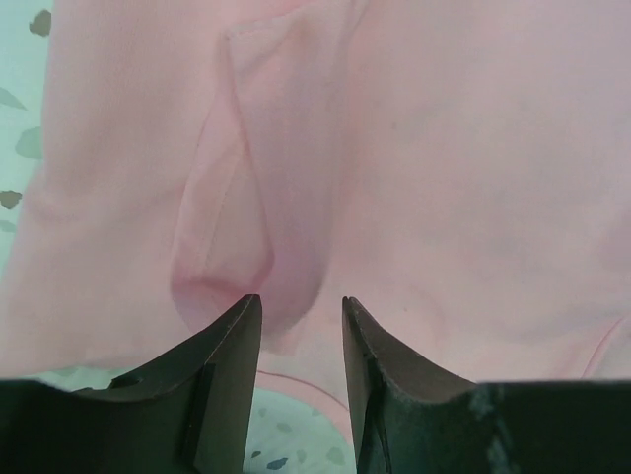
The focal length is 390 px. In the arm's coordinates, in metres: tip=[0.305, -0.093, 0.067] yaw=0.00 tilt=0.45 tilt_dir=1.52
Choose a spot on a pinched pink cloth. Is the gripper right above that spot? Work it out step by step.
Pinched pink cloth: at (419, 158)
Spot straight below the gripper: (301, 251)
Error right in the picture ~ 0.057 m
Error up in the picture ~ 0.046 m
Picture right, in the arm's axes = (cos(yaw), sin(yaw)) = (cos(0.00), sin(0.00)) = (1.000, 0.000)
Picture up, in the arm's axes = (-sin(yaw), cos(yaw)) = (0.000, 1.000)
Move = error right * picture right + error up * picture up = 0.057 * (1.000, 0.000) + 0.046 * (0.000, 1.000) = (0.057, 0.046) m
Goal = tip + move = (0.305, -0.093) + (0.057, 0.046) = (0.362, -0.047) m
Distance to move = sqrt(0.057**2 + 0.046**2) = 0.073 m
Lined up (within 0.02 m)? 0.073 >= 0.02, so no
